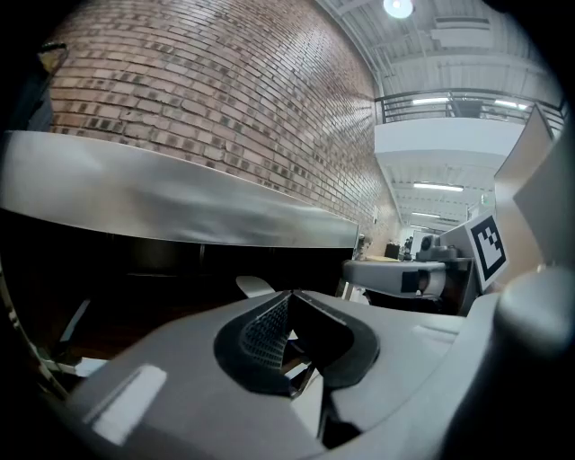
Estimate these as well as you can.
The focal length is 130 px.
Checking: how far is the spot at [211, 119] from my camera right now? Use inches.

19.0 inches.

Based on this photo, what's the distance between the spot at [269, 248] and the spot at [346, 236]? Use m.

0.461 metres.

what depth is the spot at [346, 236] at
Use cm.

36.3 centimetres.

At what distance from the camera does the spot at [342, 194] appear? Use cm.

136.5 centimetres.

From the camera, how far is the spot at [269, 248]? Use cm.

73.2 centimetres.

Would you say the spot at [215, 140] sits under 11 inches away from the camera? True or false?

False.

